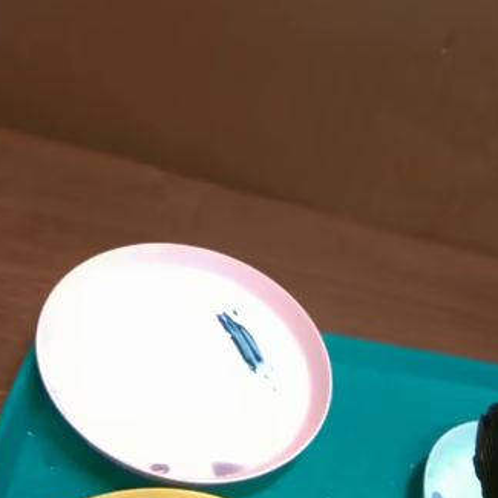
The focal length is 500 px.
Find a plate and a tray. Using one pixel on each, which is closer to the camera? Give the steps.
Plate: at (184, 360), depth: about 32.1 cm
Tray: at (409, 393), depth: about 37.3 cm
Compare the depths: 32.1 < 37.3
Closer to the camera: plate
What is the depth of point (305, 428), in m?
0.292
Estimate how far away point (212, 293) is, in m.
0.371
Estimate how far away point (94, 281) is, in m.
0.335
